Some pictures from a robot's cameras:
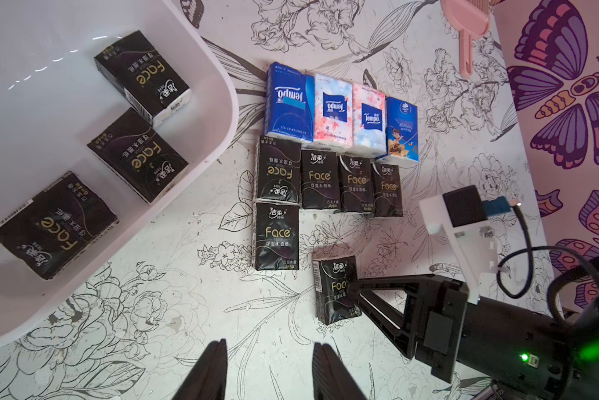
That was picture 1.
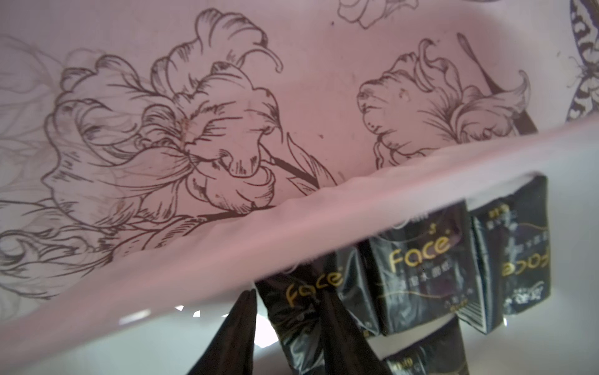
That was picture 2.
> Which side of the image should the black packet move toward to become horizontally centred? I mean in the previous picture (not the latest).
right
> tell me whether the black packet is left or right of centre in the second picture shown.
right
